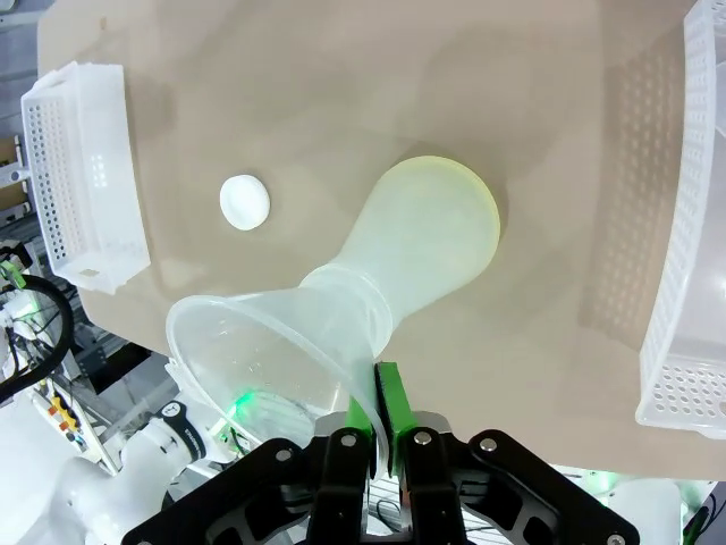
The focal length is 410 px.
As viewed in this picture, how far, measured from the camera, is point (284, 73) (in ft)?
1.050

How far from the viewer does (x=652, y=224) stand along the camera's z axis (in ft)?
0.811

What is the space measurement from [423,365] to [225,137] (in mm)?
292

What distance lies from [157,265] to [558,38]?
512 mm

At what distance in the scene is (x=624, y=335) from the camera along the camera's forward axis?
0.942ft

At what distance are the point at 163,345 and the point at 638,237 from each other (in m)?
0.611

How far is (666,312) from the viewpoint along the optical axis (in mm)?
220

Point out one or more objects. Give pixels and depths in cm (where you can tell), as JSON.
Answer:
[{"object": "funnel", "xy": [261, 352]}, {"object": "solution", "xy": [447, 183], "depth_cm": 26.8}]

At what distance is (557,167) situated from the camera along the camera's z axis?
26.5 cm

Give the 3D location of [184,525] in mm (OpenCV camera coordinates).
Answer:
(-41, 55, 73)

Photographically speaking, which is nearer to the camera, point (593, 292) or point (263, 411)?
point (263, 411)

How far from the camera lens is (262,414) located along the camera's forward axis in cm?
15.3

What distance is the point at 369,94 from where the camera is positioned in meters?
0.300

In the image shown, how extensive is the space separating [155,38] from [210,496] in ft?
1.517

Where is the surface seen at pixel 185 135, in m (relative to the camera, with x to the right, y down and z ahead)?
(-0.193, -0.152, 0.391)

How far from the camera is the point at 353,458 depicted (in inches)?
3.73

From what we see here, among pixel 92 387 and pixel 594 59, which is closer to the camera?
pixel 594 59

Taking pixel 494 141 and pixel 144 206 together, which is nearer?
pixel 494 141
